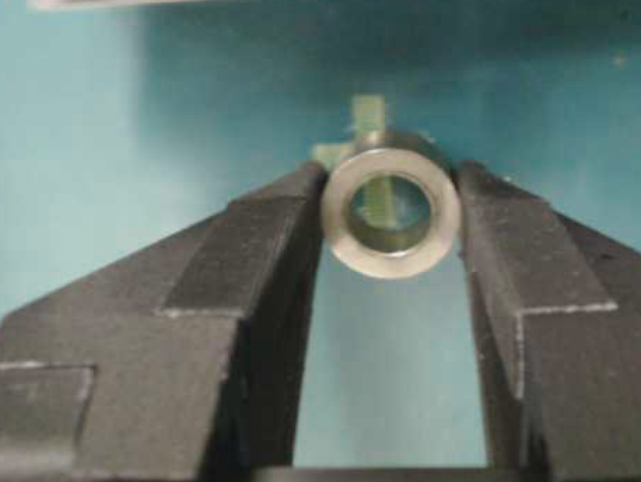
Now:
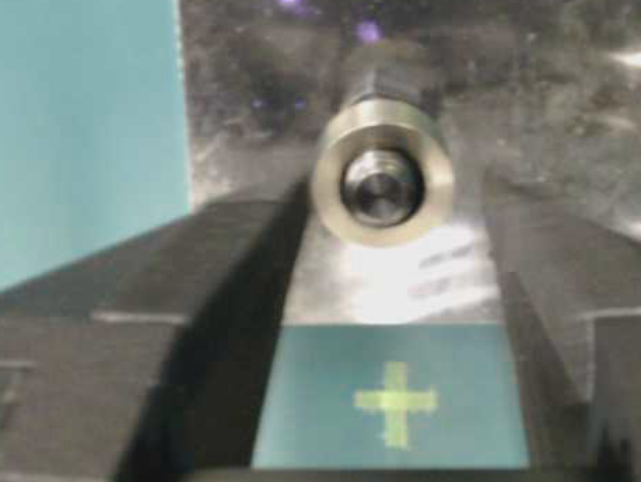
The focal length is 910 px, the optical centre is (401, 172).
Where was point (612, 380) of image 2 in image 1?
on the gripper
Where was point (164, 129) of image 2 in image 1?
out of view
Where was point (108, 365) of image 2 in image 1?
on the gripper
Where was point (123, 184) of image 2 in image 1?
out of view
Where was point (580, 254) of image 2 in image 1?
on the gripper
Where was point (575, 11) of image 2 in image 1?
out of view
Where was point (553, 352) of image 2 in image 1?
on the gripper
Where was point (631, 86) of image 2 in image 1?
out of view
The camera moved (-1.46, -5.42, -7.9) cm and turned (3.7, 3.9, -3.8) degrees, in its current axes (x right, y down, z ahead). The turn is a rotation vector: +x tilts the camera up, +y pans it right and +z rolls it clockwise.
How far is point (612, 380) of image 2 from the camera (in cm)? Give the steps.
Match in image 1: it moves with the camera, so can't triangulate
Estimated depth ≈ 8.3 cm
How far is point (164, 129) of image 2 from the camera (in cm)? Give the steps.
Match in image 1: out of view, so can't triangulate
Estimated depth ≈ 22.2 cm
